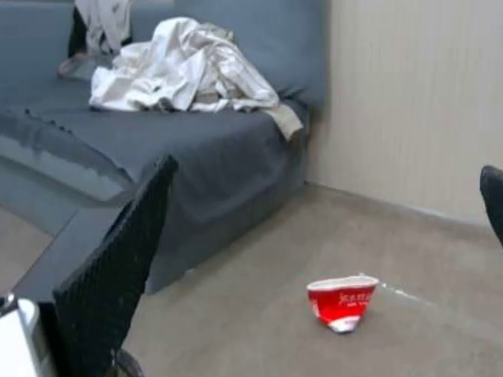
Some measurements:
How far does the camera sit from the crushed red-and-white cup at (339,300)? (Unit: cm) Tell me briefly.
The crushed red-and-white cup at (339,300) lies at roughly 76.6 cm from the camera.
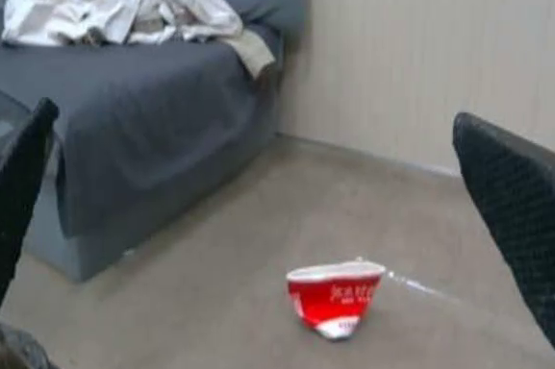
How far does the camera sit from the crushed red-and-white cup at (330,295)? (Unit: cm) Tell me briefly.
The crushed red-and-white cup at (330,295) lies at roughly 73.3 cm from the camera.
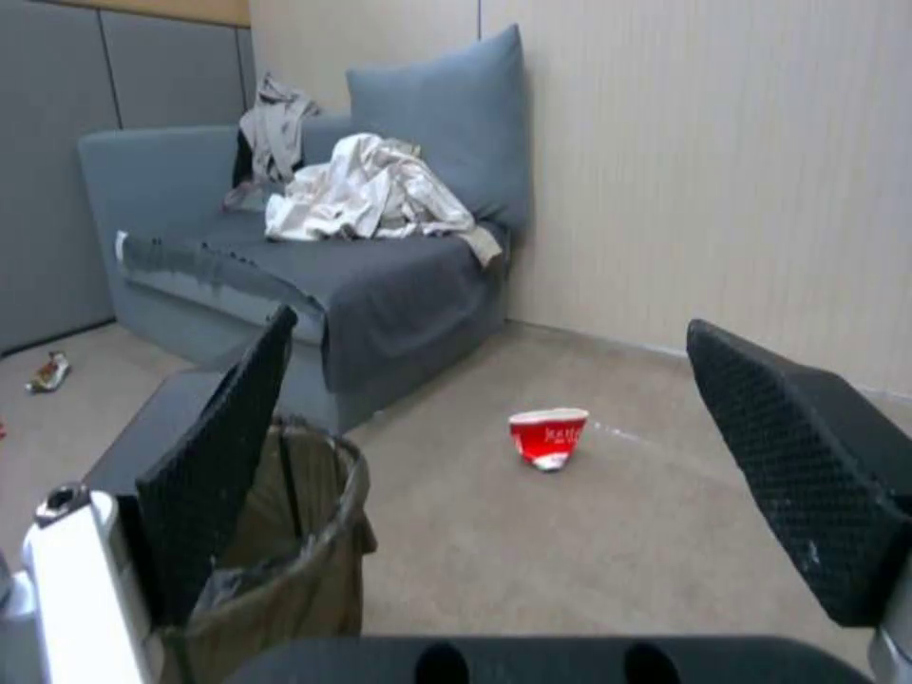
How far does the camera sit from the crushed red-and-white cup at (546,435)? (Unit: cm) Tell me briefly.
The crushed red-and-white cup at (546,435) lies at roughly 89.9 cm from the camera.
